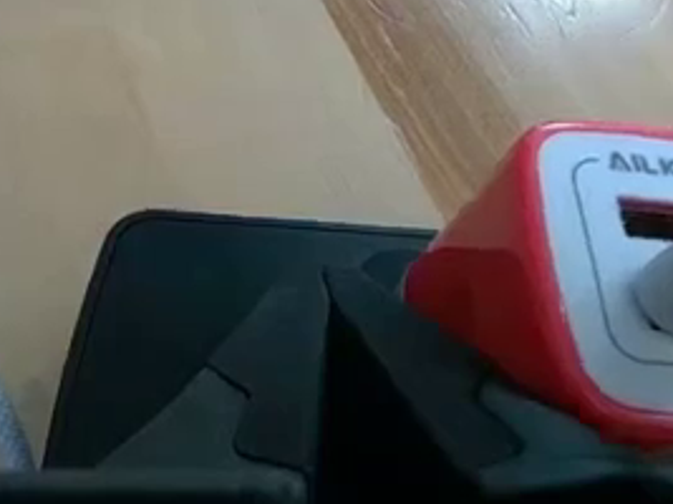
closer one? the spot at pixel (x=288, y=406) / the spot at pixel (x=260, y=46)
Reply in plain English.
The spot at pixel (x=288, y=406) is closer.

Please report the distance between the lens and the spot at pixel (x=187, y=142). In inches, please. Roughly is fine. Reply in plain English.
I'd estimate 6 inches.

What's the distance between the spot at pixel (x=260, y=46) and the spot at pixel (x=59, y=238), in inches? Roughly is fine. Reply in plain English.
That's roughly 2 inches.

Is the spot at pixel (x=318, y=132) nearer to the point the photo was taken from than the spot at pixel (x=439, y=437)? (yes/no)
No.

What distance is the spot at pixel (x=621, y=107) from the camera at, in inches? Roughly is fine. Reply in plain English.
Looks like 7 inches.

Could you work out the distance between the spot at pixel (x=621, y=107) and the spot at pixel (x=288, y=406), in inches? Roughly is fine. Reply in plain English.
It comes to 5 inches.

